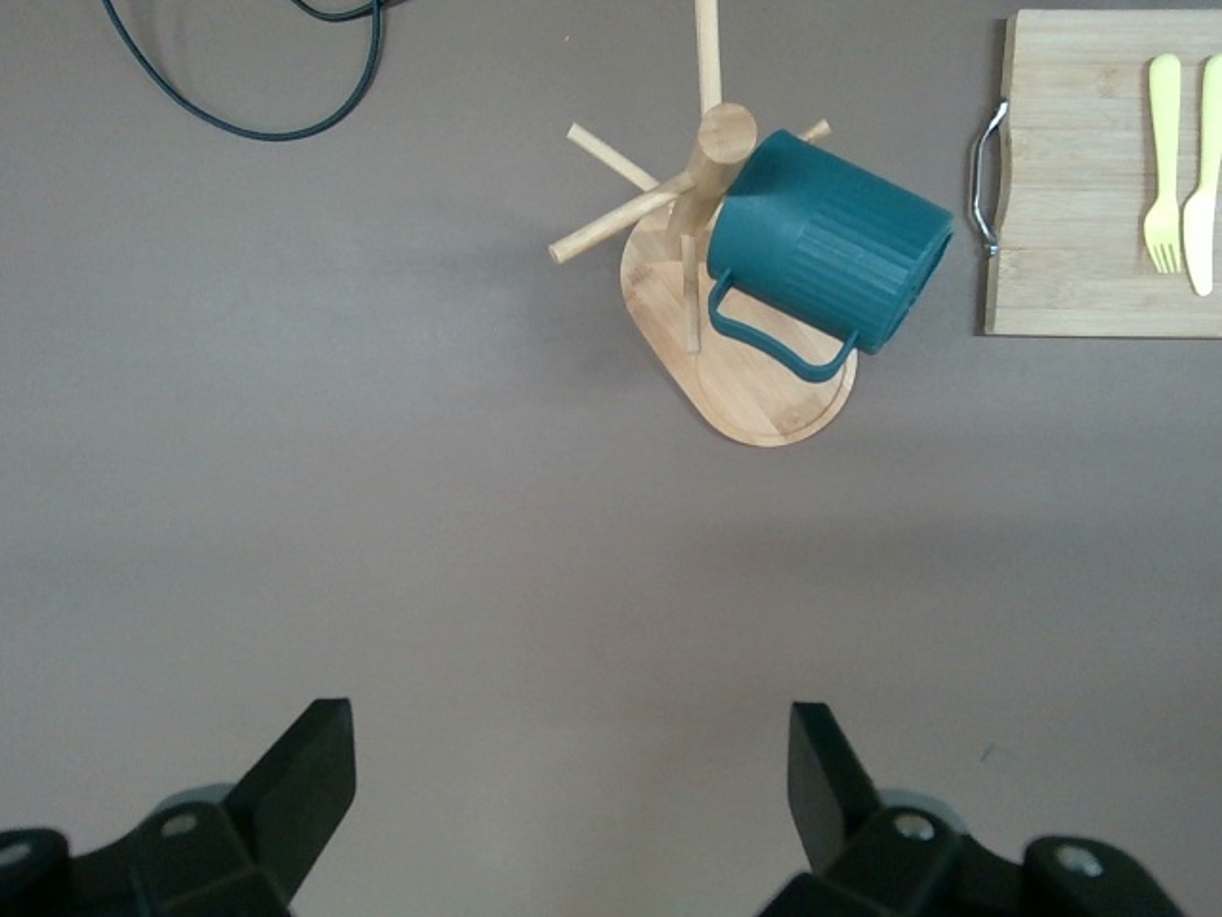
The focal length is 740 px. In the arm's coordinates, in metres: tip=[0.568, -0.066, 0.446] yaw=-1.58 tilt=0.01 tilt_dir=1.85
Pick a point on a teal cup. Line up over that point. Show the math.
Teal cup: at (829, 243)
Where the gripper would land: (612, 491)
Gap right in the picture ≈ 0.107 m
Gap up in the picture ≈ 0.145 m
Picture right, in the arm's axes = (cos(yaw), sin(yaw)) = (cos(-1.58), sin(-1.58)) = (-0.009, -1.000)
Picture up, in the arm's axes = (-sin(yaw), cos(yaw)) = (1.000, -0.009)
Move = gap right × picture right + gap up × picture up = 0.107 × (-0.009, -1.000) + 0.145 × (1.000, -0.009) = (0.144, -0.108) m
New position = tip + move = (0.568, -0.066) + (0.144, -0.108) = (0.712, -0.174) m
Distance to move = √(0.144² + (-0.108)²) = 0.180 m
Lined up before the move (within 0.02 m)? 0.180 ≥ 0.02, so no
